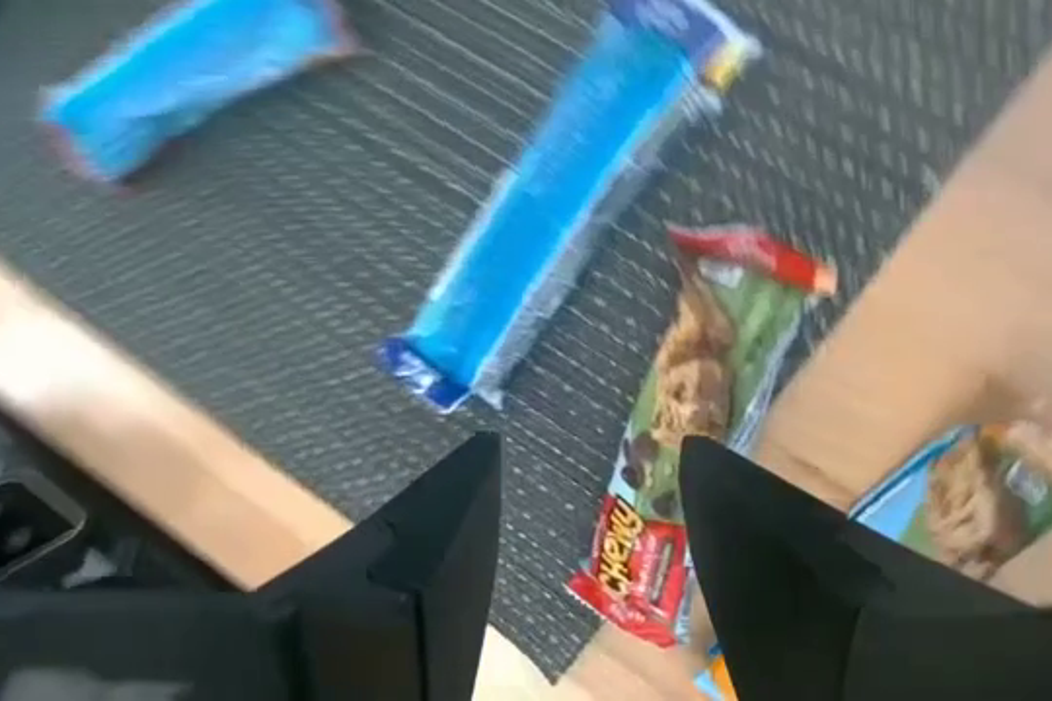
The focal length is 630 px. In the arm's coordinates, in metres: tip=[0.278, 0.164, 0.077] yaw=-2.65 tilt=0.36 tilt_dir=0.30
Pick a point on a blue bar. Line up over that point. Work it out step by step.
Blue bar: pixel (558, 215)
Where the gripper would land: (664, 345)
Gap right in the picture ≈ -0.034 m
Gap up in the picture ≈ 0.033 m
Picture right, in the arm's axes = (cos(yaw), sin(yaw)) = (cos(-2.65), sin(-2.65)) = (-0.882, -0.472)
Picture up, in the arm's axes = (-sin(yaw), cos(yaw)) = (0.472, -0.882)
Move = gap right × picture right + gap up × picture up = -0.034 × (-0.882, -0.472) + 0.033 × (0.472, -0.882) = (0.046, -0.013) m
Target = tip + move = (0.278, 0.164) + (0.046, -0.013) = (0.324, 0.151) m
Distance to move = √(0.046² + (-0.013)²) = 0.048 m
Lined up already (within 0.02 m)? 0.048 ≥ 0.02, so no
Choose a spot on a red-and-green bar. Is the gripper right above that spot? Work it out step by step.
Red-and-green bar: pixel (696, 421)
Where the gripper would land: (664, 345)
Gap right in the picture ≈ 0.011 m
Gap up in the picture ≈ -0.020 m
Picture right, in the arm's axes = (cos(yaw), sin(yaw)) = (cos(-2.65), sin(-2.65)) = (-0.882, -0.472)
Picture up, in the arm's axes = (-sin(yaw), cos(yaw)) = (0.472, -0.882)
Move = gap right × picture right + gap up × picture up = 0.011 × (-0.882, -0.472) + (-0.020) × (0.472, -0.882) = (-0.019, 0.012) m
Target = tip + move = (0.278, 0.164) + (-0.019, 0.012) = (0.259, 0.176) m
Distance to move = √((-0.019)² + 0.012²) = 0.022 m
Lined up (within 0.02 m)? 0.022 ≥ 0.02, so no
